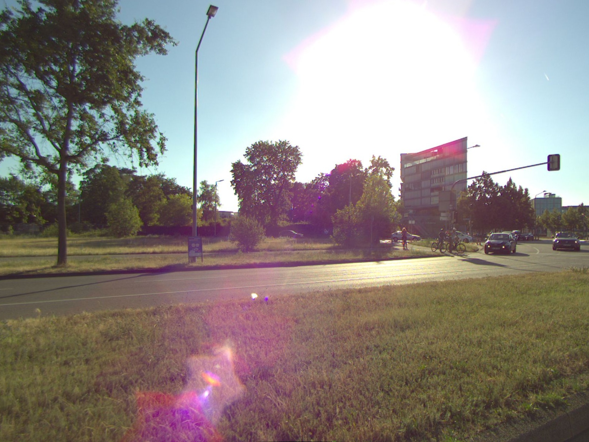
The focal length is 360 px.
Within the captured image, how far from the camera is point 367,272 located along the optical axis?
12449 mm

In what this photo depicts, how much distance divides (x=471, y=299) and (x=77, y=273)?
12.4 meters

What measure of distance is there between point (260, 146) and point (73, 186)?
2352 inches

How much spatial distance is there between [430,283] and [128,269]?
11.1m

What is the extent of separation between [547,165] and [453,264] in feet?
41.8

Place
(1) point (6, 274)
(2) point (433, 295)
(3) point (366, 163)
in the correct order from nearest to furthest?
(2) point (433, 295) → (1) point (6, 274) → (3) point (366, 163)

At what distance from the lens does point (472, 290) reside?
699 centimetres

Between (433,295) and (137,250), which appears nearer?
(433,295)

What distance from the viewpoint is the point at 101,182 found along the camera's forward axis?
80.7 m

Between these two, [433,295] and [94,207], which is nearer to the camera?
[433,295]

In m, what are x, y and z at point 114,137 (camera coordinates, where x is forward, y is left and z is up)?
(15.35, 7.54, 3.36)

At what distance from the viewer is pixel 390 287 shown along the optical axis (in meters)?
7.26

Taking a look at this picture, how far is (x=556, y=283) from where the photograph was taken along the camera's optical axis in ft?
27.0

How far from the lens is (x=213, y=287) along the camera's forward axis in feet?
30.4

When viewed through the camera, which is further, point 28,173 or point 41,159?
point 28,173

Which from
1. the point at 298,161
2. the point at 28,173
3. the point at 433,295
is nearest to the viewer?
the point at 433,295

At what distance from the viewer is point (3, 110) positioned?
14035 millimetres

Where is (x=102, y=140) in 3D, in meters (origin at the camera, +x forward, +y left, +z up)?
(14.97, 7.81, 3.17)

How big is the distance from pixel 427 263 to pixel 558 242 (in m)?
21.6

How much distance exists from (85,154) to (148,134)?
280 cm

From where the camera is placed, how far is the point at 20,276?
39.3ft

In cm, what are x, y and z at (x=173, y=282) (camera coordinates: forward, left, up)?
(1046, 347, -171)

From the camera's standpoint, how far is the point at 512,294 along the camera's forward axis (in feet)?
21.3
